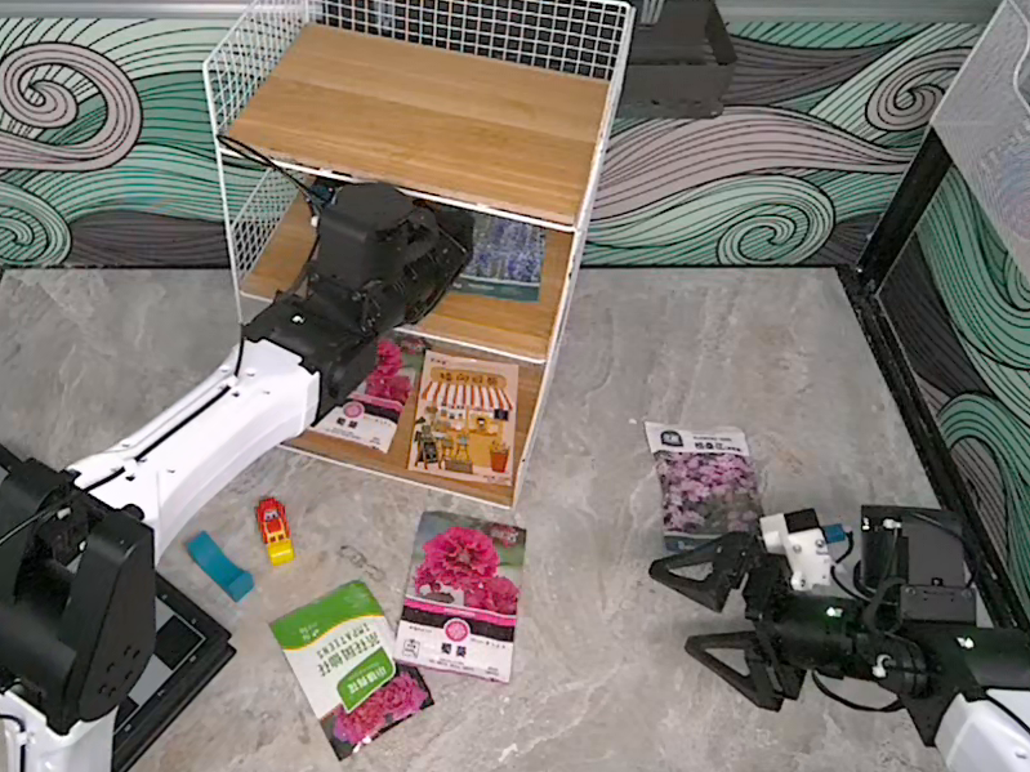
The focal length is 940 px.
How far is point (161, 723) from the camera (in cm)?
85.9
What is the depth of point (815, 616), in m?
0.691
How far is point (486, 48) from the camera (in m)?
0.836
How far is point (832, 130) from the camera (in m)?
1.122
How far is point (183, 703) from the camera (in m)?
0.872
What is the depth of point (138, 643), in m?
0.531
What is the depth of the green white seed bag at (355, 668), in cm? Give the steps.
True size ≈ 10.3 cm
Edges: (306, 692), (404, 643)
Size in the image = √((404 − 306)² + (692 − 643)²) = 110 px
Distance = focal length × true size ÷ size in the image = 940 × 10.3 ÷ 110 = 88.0 cm
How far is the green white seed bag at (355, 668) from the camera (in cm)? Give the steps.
True size ≈ 14.8 cm
Edges: (321, 599), (389, 736)
Size in the image = √((389 − 321)² + (736 − 599)²) = 153 px
Distance = focal length × true size ÷ size in the image = 940 × 14.8 ÷ 153 = 90.9 cm
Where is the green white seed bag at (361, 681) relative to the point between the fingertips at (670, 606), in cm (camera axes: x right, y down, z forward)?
-26.5, 9.4, 8.6
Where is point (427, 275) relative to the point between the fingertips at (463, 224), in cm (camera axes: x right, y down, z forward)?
-3.8, 5.4, -10.1
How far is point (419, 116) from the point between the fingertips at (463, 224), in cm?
12.2
